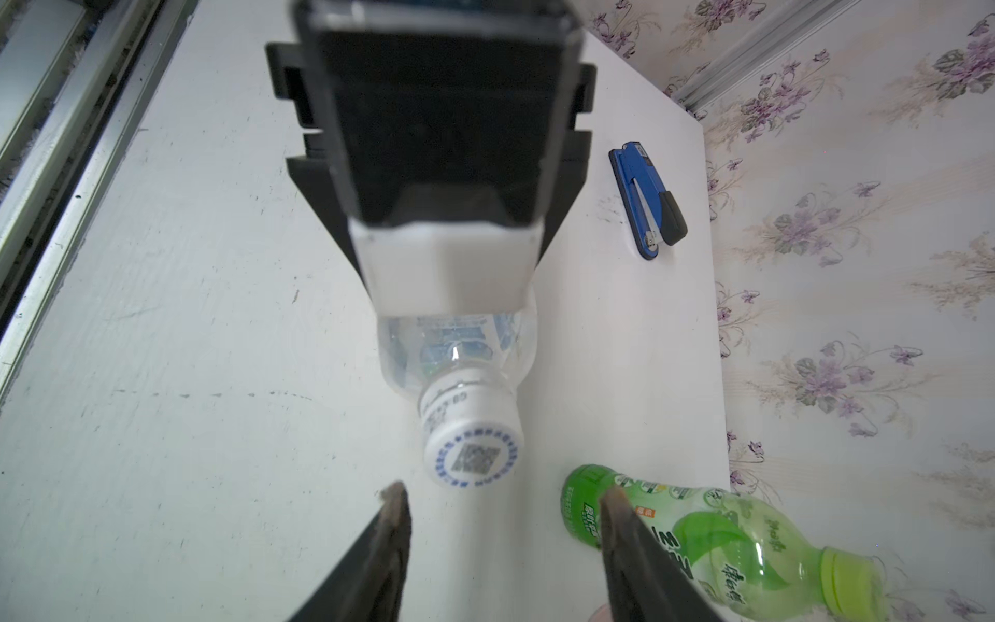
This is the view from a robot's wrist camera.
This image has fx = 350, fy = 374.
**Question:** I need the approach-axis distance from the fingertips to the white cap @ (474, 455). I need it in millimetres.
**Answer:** Roughly 9 mm.

